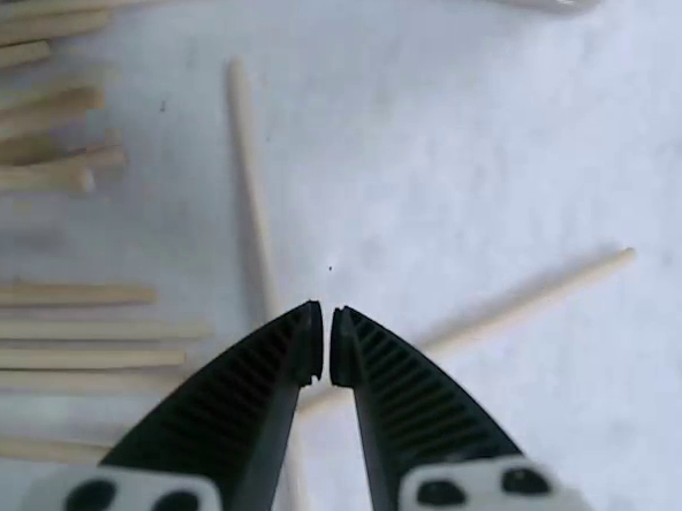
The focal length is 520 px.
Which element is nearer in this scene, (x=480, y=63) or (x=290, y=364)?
(x=290, y=364)

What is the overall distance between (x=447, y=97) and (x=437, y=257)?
0.048 meters

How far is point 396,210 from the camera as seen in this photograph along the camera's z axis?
154 mm

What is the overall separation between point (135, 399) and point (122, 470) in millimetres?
79

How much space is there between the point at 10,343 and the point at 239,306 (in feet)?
0.212

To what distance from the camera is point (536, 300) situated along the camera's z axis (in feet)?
0.509

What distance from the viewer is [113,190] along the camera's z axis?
0.150 metres

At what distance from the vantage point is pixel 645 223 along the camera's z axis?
15.6 centimetres

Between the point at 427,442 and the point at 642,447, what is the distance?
0.354 feet

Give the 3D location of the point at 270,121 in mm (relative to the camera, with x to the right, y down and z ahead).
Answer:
(-21, -39, 152)

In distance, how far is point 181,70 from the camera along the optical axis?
151 mm

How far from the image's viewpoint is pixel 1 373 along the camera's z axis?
0.489 ft

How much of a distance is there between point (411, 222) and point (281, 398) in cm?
7.2

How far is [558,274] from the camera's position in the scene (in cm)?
15.5

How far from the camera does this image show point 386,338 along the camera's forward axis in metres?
0.116

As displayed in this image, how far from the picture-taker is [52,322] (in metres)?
0.150

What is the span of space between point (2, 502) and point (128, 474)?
0.106m

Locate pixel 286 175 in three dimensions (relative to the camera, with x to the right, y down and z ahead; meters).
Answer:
(-0.016, -0.023, 0.152)

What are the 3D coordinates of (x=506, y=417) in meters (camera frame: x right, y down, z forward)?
(0.050, 0.049, 0.155)

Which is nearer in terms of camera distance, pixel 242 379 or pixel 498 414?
pixel 242 379
